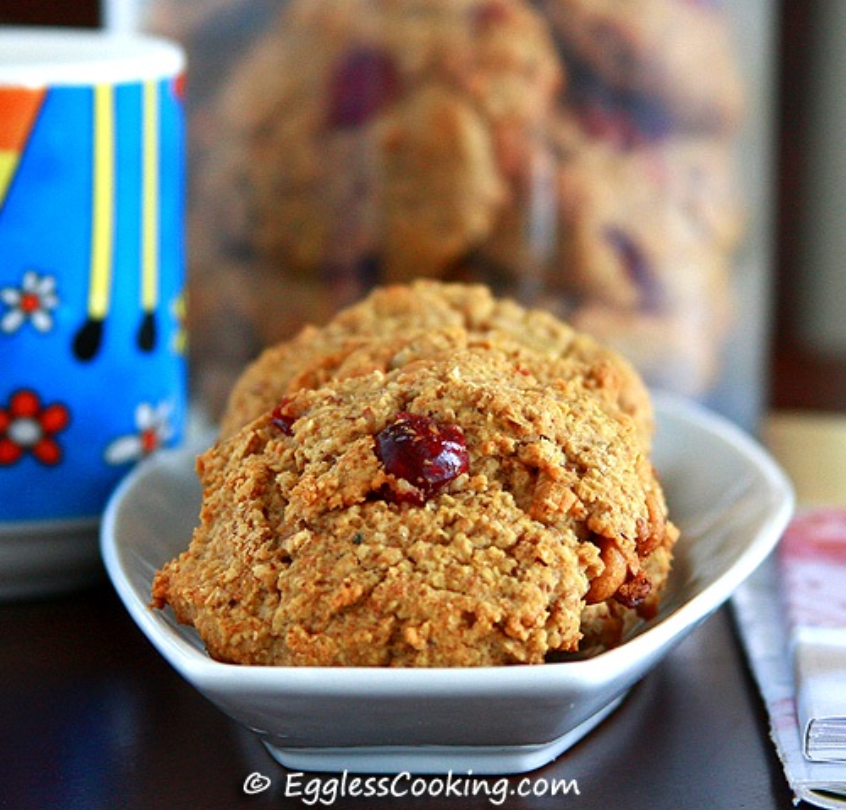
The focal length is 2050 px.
Checking: how far is the cookie located at (422, 523) from my camera right now, in mm?
297 millimetres
When you look at this photo, can you tell me which of the two, the white bowl located at (462, 700) or the spot at pixel (29, 218), is positioned farther away from the camera that took it?
the spot at pixel (29, 218)
What's the camera's distance to the red cranberry piece located at (422, 454), in mm?
300 millimetres
Estimate the camera's range to the spot at pixel (342, 553). (Unit: mm)
294 millimetres
Between the red cranberry piece located at (422, 454) and the spot at pixel (32, 487), what's the distance, in mm?
96 millimetres
